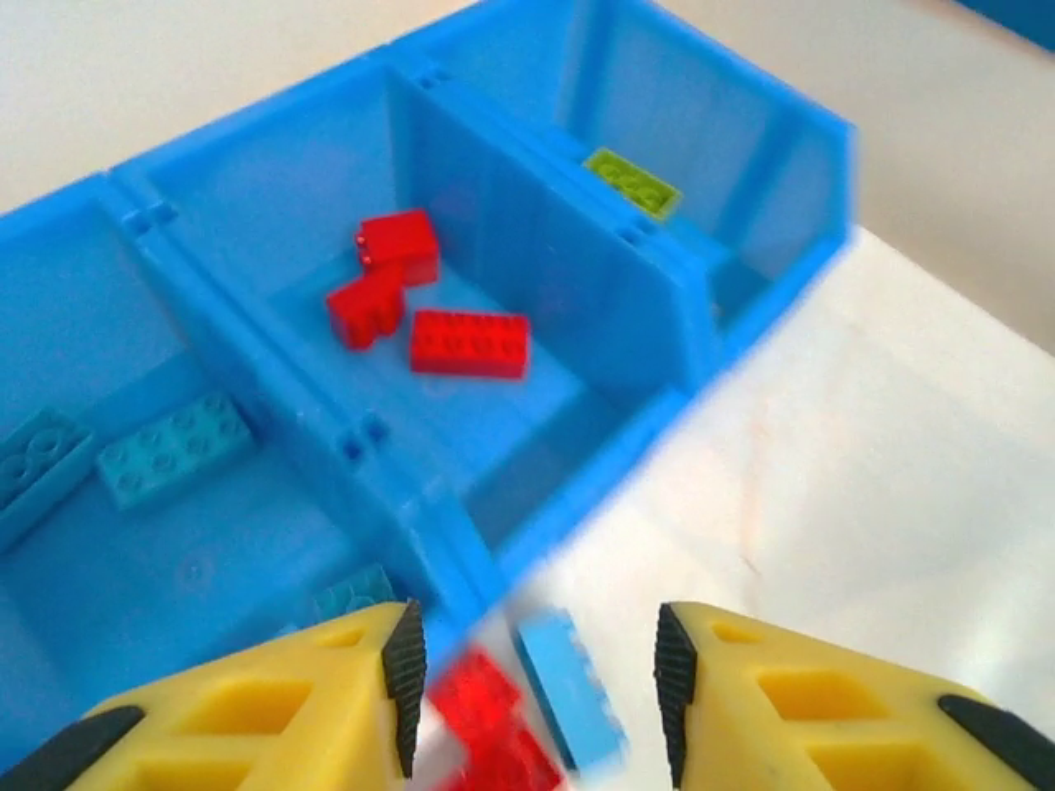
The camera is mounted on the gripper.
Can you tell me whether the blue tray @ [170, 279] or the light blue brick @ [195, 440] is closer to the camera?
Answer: blue tray
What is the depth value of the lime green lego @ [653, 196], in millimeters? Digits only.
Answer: 432
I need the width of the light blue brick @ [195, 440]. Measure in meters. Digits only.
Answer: 0.036
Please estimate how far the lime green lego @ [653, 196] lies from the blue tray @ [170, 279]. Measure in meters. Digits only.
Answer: 0.301
